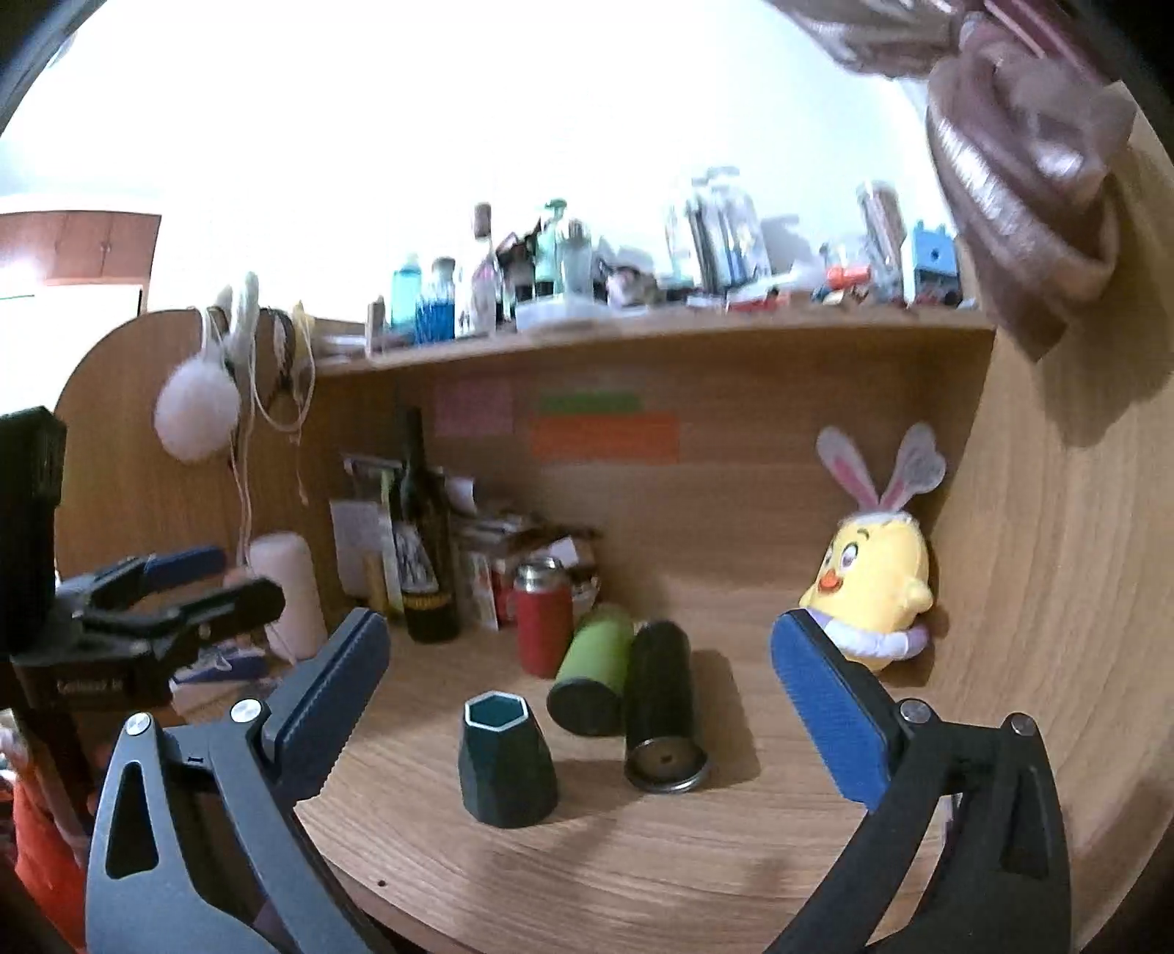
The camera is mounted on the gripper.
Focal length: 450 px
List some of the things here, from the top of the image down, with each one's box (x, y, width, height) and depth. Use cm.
- blue liquid bottle: [390, 253, 33, 72]; 56.1 cm
- blue liquid bottle: [415, 258, 41, 88]; 46.6 cm
- dark wine bottle: [393, 406, 66, 237]; 51.6 cm
- orange sticky note: [530, 413, 149, 51]; 58.5 cm
- yellow chick plush toy: [799, 424, 147, 247]; 36.6 cm
- red thermos bottle: [514, 557, 60, 122]; 45.2 cm
- green cylindrical container: [547, 605, 87, 132]; 36.0 cm
- black cylindrical bottle: [624, 621, 85, 172]; 28.9 cm
- dark green faceted cup: [459, 691, 99, 138]; 25.4 cm

